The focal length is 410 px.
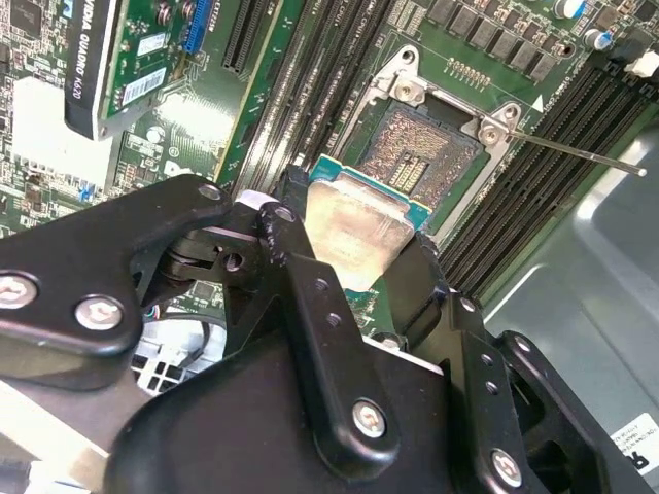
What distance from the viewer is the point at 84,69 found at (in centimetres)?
11.7

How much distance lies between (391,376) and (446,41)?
0.494 feet

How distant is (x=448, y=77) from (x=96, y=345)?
0.177m

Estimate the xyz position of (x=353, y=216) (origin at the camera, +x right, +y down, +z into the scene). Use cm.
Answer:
(0.9, -1.0, 14.2)

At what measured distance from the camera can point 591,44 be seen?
0.170 metres

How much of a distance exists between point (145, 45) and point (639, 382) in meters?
0.215

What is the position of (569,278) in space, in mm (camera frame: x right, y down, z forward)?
(122, 17, 205)

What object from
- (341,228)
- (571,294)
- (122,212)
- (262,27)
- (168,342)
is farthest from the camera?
(168,342)

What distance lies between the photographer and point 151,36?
0.427 feet

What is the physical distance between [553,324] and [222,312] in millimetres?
190

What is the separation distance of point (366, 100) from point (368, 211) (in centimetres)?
7.2

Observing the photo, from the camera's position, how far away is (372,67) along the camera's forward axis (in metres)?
0.180

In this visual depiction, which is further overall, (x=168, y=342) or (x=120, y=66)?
(x=168, y=342)

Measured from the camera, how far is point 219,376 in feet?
0.212

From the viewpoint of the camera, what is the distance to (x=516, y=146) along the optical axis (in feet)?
0.654

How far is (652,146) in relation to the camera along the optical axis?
7.61 inches

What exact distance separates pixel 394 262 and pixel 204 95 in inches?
4.62

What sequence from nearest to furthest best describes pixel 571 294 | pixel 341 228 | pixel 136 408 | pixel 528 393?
pixel 136 408
pixel 528 393
pixel 341 228
pixel 571 294

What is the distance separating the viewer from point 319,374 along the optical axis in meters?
0.066

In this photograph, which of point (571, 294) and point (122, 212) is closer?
point (122, 212)

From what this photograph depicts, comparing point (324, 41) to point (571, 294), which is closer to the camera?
point (324, 41)

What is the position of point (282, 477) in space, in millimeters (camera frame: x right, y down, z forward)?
(-6, 31, 55)

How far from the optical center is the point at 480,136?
0.191 m
